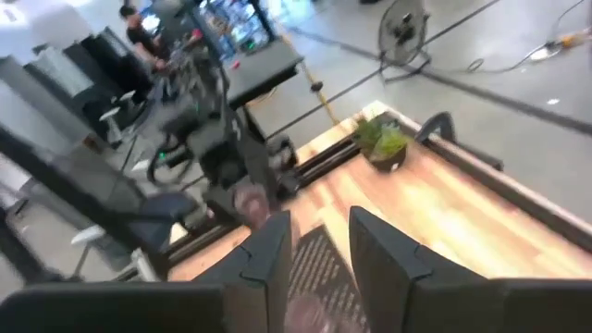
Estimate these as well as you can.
the small potted plant @ (381, 140)_width (millimetres): 110
depth at the small potted plant @ (381, 140) (millimetres): 674
